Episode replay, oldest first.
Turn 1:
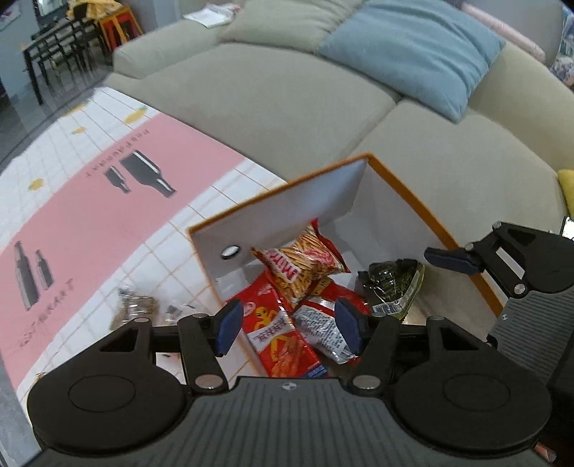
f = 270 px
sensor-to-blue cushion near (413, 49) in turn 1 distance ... 49.6 centimeters
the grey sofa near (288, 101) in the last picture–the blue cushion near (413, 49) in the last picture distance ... 36.5 centimeters
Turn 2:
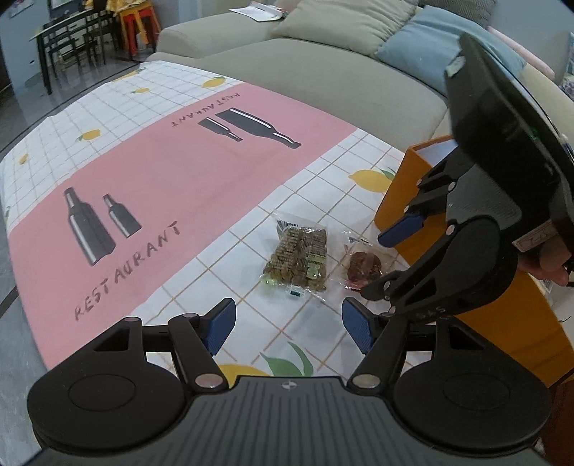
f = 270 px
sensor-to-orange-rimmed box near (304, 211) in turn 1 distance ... 31.0 centimeters
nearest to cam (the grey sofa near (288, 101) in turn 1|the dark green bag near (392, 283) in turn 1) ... the dark green bag
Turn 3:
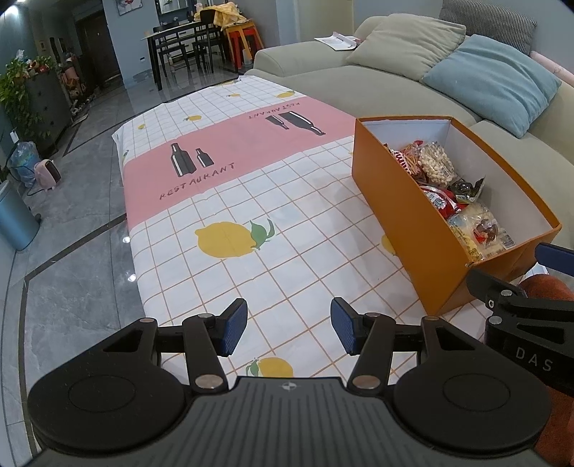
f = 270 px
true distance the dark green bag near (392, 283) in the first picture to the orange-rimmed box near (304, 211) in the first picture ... 13.0 centimeters
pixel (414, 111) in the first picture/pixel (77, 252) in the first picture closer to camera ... pixel (77, 252) in the first picture
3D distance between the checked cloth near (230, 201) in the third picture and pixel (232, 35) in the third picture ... 278.6 centimeters
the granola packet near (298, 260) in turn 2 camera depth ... 26.5 centimeters
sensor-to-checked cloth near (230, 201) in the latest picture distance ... 45.7 centimeters
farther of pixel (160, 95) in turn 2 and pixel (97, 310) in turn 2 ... pixel (160, 95) in turn 2
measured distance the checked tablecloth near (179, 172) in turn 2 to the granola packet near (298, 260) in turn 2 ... 21.8 centimeters
